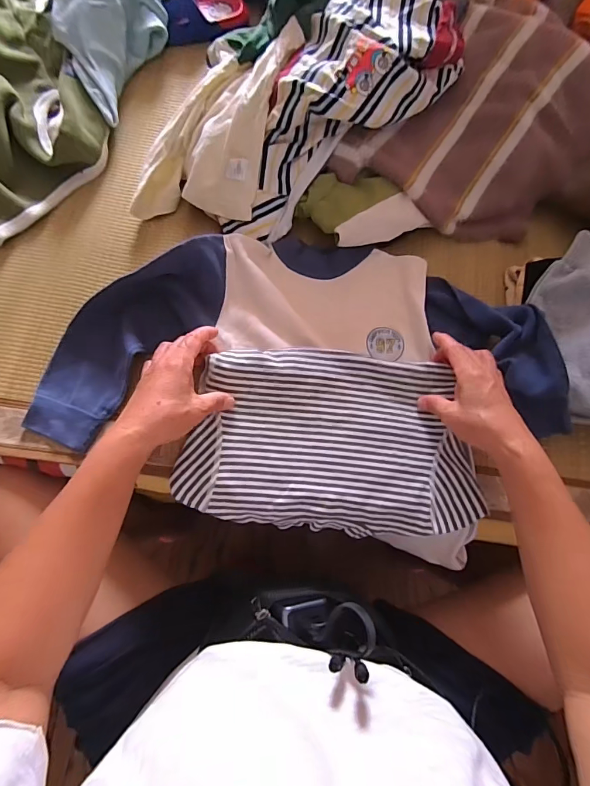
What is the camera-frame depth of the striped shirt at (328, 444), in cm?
45.7
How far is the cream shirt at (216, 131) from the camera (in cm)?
49.8
